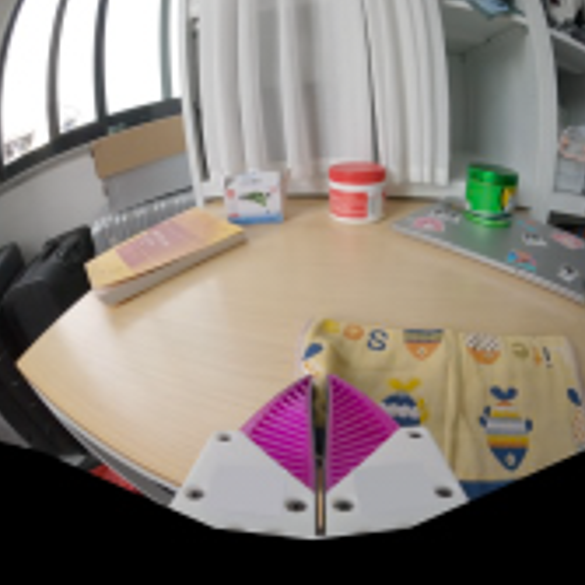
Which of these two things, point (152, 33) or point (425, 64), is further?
point (152, 33)

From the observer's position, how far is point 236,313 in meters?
0.323

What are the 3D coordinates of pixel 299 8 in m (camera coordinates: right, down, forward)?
(0.002, -0.534, 0.391)

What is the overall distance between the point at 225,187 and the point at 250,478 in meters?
0.501

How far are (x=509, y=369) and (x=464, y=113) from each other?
115.6 cm

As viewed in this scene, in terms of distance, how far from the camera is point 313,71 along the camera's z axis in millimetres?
474

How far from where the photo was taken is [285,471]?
0.083 meters

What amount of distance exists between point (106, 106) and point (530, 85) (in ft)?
4.633

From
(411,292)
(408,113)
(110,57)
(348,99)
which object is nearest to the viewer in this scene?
(411,292)

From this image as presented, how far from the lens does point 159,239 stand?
1.526 ft

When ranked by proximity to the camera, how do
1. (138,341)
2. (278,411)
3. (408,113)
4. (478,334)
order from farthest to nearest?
(408,113)
(138,341)
(478,334)
(278,411)

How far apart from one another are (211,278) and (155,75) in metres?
1.174

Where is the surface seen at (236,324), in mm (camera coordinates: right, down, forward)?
(-57, 32, 308)

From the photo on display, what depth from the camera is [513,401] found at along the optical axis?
0.575 feet

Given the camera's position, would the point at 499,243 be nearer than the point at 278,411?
No

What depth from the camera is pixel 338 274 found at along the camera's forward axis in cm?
36.7

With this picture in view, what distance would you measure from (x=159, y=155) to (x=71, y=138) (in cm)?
52.7

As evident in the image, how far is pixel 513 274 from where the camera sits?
1.027 feet

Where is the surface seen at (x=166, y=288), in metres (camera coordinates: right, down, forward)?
(-0.166, -0.002, 0.380)

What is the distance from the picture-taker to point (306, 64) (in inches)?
18.20

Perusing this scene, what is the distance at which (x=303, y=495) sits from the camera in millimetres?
72

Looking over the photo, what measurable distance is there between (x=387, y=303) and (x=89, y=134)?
4.137ft

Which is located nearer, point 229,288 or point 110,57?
point 229,288
